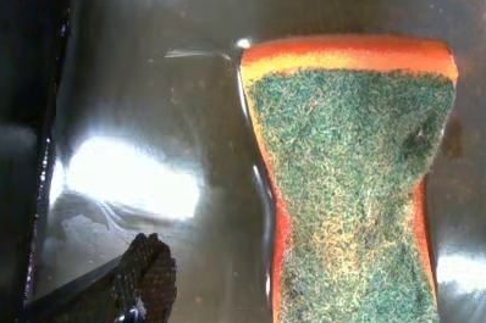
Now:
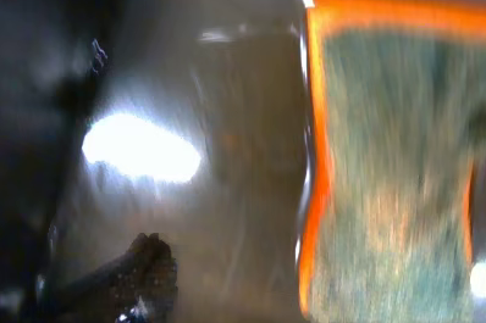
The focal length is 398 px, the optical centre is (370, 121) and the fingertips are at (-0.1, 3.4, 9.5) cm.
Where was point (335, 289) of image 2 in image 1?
[302, 320]
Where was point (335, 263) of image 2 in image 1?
[299, 295]
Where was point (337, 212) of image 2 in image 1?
[294, 244]
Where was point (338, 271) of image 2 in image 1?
[303, 302]
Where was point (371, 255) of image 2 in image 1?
[330, 284]
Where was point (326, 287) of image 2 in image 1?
[294, 318]
